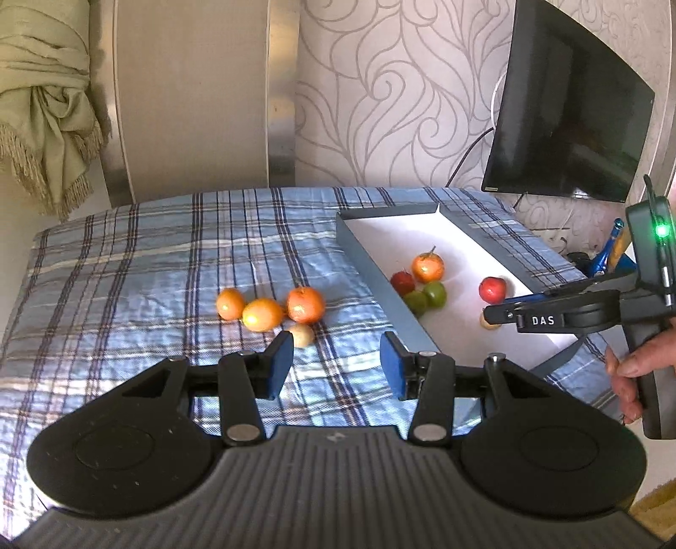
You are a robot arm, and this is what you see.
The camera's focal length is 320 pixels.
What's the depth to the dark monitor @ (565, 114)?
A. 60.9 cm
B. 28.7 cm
A
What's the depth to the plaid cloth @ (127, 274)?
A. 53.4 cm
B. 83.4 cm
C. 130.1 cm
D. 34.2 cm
D
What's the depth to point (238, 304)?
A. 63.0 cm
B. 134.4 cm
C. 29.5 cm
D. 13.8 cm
C
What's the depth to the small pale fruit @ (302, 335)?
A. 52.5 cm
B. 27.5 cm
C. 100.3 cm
B
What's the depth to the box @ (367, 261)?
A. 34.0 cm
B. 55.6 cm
A
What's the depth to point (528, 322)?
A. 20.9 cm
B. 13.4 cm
A
